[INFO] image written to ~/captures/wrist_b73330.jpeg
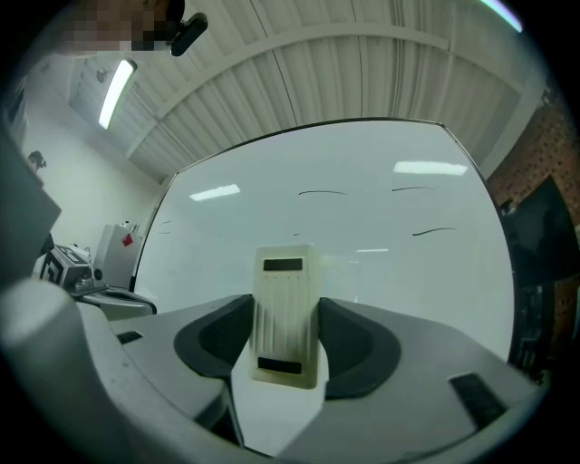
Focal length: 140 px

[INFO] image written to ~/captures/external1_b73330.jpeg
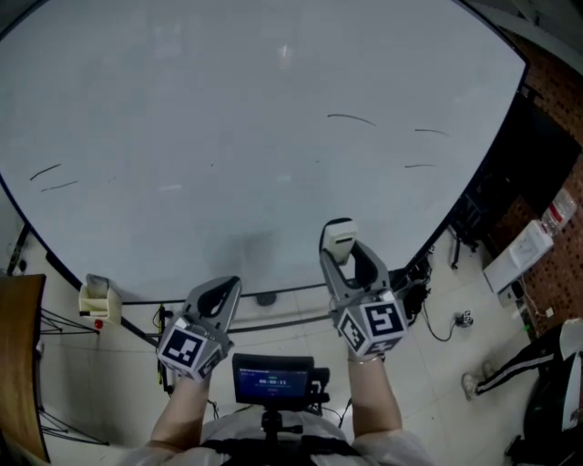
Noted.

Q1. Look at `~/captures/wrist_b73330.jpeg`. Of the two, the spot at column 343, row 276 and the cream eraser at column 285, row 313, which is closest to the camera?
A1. The cream eraser at column 285, row 313.

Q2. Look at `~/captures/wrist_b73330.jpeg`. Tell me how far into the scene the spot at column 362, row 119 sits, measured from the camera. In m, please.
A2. 0.310 meters.

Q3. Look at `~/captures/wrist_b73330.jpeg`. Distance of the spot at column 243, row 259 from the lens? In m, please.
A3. 0.253 meters.

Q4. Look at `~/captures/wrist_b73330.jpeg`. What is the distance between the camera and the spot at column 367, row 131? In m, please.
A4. 0.283 meters.

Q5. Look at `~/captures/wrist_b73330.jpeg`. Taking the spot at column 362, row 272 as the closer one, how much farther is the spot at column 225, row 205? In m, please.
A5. 0.147 meters.

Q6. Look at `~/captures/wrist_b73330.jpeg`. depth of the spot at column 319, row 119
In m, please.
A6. 1.182 meters.

